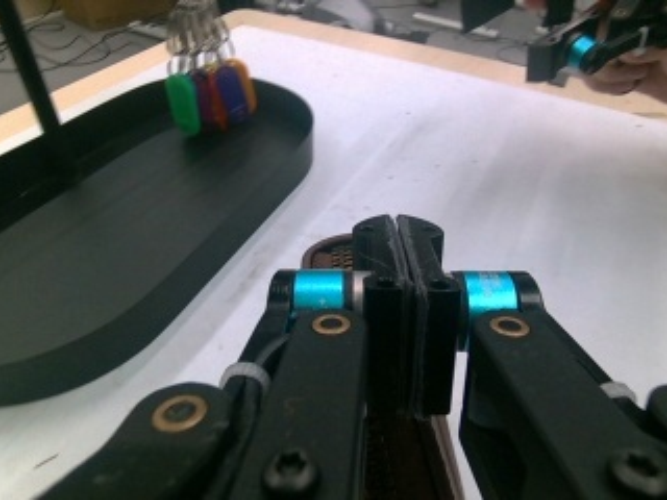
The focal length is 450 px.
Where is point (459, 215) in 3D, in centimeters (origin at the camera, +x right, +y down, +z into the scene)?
(8.7, -2.4, 30.7)

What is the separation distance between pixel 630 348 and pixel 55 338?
0.961 ft

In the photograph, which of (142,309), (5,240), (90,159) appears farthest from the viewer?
(90,159)

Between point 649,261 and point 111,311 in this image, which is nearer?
point 111,311

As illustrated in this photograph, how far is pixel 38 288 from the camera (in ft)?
0.804

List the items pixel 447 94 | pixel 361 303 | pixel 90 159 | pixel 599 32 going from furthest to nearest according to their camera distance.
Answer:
pixel 447 94
pixel 90 159
pixel 599 32
pixel 361 303

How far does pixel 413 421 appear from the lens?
0.303 feet

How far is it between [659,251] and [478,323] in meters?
0.293

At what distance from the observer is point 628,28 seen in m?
0.226

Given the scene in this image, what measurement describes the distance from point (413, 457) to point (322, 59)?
18.72 inches

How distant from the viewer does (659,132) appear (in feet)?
1.373

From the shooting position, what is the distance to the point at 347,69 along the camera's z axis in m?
0.478

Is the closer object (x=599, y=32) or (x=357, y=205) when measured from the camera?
(x=599, y=32)

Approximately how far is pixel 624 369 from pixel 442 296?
197 millimetres

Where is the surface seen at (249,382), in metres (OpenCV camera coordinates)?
(-0.013, 0.020, 0.069)

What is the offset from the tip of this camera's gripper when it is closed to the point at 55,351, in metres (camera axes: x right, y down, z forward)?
(-0.129, 0.035, 0.076)

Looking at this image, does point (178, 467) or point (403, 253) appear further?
point (403, 253)

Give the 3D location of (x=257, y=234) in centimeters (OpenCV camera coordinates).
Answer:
(-4.7, -1.0, 28.4)

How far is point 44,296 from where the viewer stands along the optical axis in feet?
0.792

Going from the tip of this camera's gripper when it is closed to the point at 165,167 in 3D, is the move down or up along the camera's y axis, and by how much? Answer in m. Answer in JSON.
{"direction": "up", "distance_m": 0.066}

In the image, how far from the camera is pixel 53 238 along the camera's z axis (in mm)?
273

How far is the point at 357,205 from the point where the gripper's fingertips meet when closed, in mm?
201

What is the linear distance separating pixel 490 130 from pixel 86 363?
0.354 m

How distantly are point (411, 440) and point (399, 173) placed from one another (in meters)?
0.269

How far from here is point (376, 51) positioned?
1.776ft

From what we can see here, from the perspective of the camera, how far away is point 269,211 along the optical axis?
294 mm

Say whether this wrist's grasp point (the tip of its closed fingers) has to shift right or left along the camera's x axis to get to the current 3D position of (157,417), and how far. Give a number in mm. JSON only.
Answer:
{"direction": "left", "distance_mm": 38}
